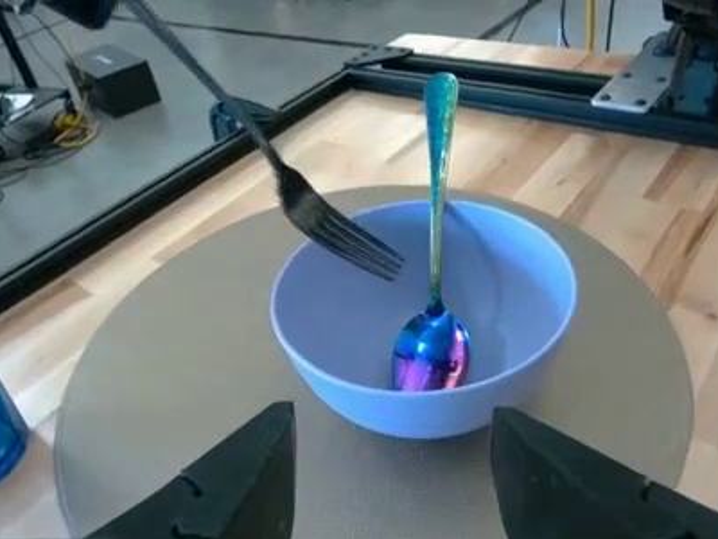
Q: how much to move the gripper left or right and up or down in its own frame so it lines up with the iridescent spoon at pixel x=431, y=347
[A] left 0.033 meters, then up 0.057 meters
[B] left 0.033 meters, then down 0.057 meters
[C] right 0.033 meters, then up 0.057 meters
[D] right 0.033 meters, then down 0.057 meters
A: [D]
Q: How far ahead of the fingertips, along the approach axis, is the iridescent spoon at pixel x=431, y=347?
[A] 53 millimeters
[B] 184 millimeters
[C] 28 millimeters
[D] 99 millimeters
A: [B]
